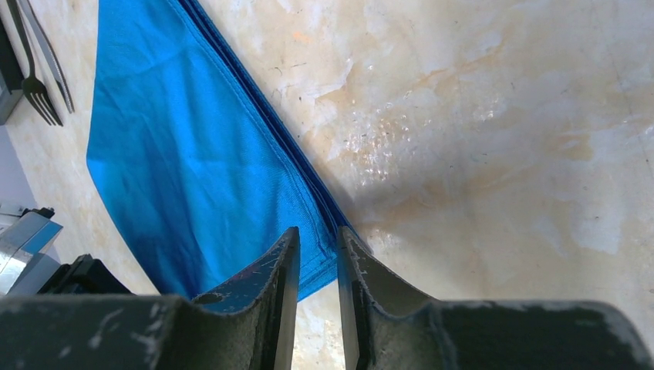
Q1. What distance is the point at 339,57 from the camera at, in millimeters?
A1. 140 mm

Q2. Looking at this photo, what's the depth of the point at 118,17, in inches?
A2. 8.9 in

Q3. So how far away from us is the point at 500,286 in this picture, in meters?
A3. 0.124 m

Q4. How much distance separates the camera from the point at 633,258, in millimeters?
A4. 97 mm

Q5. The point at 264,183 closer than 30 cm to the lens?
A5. Yes

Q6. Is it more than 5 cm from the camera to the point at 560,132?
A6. Yes

